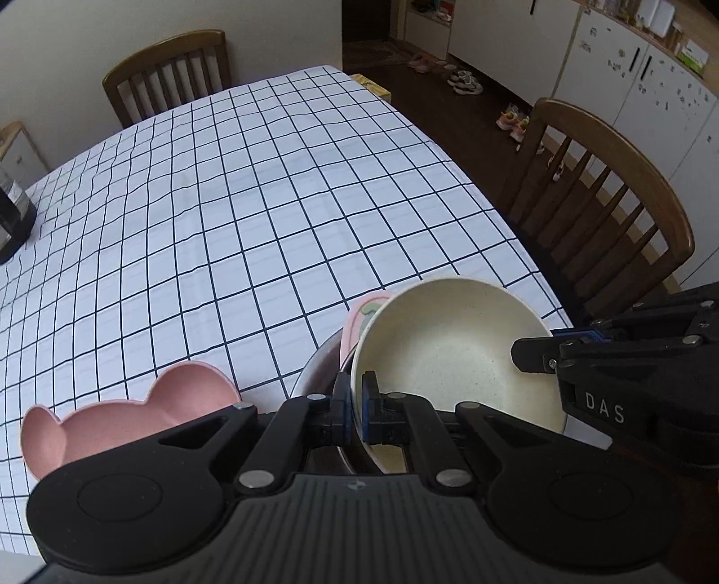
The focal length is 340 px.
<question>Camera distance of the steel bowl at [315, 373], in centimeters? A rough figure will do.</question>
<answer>22 centimeters</answer>
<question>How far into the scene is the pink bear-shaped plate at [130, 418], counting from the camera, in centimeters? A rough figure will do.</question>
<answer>19 centimeters</answer>
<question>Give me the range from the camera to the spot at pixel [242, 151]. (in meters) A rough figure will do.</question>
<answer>0.41 meters</answer>
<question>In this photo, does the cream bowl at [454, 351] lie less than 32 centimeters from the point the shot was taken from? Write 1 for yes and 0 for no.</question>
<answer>1</answer>
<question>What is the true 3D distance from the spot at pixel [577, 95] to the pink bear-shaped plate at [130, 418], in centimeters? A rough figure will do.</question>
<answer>206 centimeters</answer>
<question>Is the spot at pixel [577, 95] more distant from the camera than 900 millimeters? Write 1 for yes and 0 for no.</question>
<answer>1</answer>
